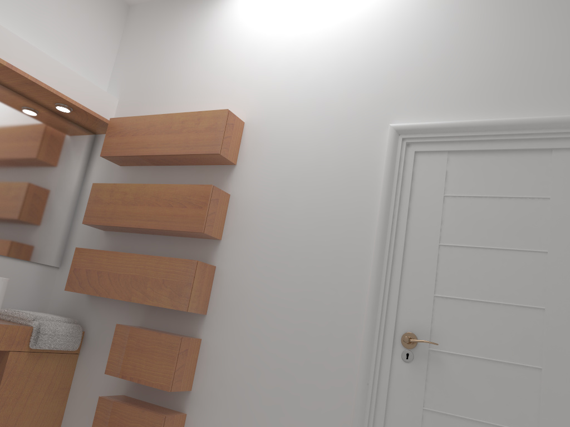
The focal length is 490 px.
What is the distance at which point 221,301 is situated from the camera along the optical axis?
2422 mm

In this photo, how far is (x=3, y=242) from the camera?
8.91 ft

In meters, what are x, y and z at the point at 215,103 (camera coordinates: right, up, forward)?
(-0.40, 0.63, 2.81)

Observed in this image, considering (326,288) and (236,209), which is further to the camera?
(236,209)

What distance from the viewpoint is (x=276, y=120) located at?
2576 mm

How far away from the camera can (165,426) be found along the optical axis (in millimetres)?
2209

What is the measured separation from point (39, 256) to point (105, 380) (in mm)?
852

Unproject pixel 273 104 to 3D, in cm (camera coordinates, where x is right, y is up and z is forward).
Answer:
(-6, 58, 262)

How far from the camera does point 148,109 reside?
3058 mm

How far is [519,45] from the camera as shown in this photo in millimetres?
2095

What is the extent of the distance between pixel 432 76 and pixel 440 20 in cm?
29

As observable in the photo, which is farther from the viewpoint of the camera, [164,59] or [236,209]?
[164,59]

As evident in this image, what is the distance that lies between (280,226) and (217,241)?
368 mm

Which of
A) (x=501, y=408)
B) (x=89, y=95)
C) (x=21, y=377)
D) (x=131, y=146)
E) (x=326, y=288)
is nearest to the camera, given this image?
(x=501, y=408)

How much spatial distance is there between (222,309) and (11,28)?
1939 mm

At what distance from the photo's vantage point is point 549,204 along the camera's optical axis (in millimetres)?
1870

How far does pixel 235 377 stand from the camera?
228 cm

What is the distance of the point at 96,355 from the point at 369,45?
2182 mm

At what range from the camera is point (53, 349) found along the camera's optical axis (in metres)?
2.62

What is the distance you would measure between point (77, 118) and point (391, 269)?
210cm

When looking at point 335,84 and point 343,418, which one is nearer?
point 343,418

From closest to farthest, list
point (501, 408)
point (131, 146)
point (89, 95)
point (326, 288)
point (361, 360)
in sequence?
point (501, 408) → point (361, 360) → point (326, 288) → point (131, 146) → point (89, 95)

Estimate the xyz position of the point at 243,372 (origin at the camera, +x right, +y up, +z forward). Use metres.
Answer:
(-0.19, -0.73, 2.26)
